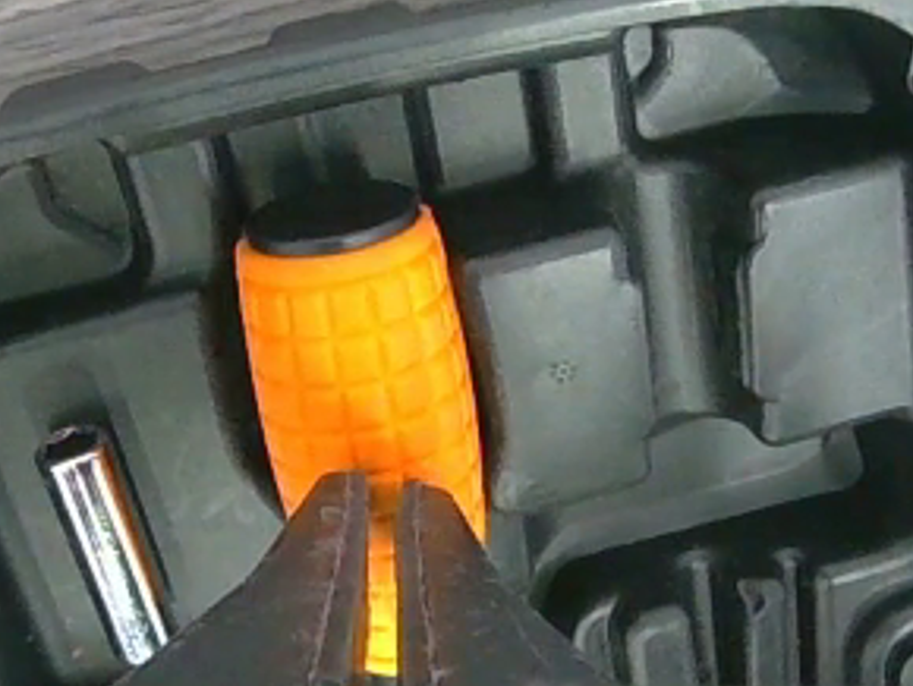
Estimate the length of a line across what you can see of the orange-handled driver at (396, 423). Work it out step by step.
Physical size: about 2.5 cm
Edges: (268, 448), (473, 409)
Size in pixels = sqrt((473 - 268)^2 + (448 - 409)^2) = 209 px
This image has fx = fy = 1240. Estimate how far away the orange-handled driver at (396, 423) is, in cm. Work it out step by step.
Depth = focal length * physical size / size in pixels = 1240 * 2.5 / 209 = 14.8 cm
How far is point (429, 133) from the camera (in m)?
0.159
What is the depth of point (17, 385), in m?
0.156
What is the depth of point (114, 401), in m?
0.159
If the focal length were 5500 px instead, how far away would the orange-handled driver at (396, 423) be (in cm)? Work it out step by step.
Depth = focal length * physical size / size in pixels = 5500 * 2.5 / 209 = 65.8 cm
